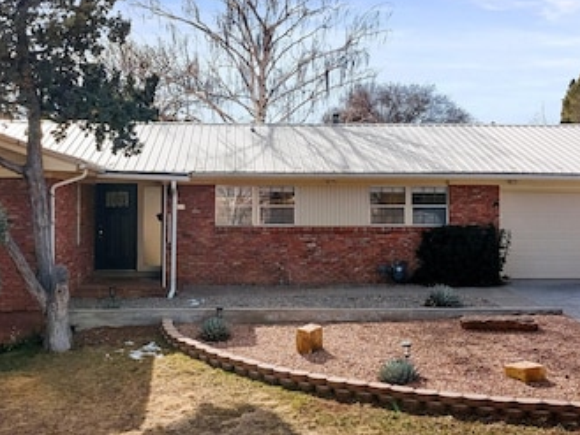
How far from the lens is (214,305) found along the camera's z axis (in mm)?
10616

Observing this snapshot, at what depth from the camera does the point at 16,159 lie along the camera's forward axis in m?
9.53

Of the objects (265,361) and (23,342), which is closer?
(265,361)

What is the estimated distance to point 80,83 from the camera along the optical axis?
8.60 meters

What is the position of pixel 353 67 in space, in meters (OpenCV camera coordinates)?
(2.41, -5.72, 24.45)

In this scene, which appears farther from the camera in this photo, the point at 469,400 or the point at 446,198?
the point at 446,198

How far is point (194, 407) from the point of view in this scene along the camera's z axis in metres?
6.58

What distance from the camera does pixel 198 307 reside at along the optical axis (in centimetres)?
1047

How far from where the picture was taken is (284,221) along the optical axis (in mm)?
12896

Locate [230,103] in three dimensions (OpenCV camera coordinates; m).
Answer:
(-2.25, -4.29, 23.95)

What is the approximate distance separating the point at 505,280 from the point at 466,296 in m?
2.03

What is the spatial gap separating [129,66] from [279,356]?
1811cm

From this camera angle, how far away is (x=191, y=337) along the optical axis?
8996 mm

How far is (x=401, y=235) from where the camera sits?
42.6 ft

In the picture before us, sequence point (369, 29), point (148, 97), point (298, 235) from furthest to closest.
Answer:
point (369, 29) > point (298, 235) > point (148, 97)

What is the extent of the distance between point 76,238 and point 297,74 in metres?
14.6

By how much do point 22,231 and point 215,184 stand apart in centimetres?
396

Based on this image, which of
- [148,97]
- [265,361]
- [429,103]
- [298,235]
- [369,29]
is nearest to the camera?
[265,361]

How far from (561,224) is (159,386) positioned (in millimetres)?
9683

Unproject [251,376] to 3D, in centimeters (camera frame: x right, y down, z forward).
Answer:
(-44, 179, 738)

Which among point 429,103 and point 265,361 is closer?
point 265,361

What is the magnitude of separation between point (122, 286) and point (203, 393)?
5.45 m

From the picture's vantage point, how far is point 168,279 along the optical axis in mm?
12235
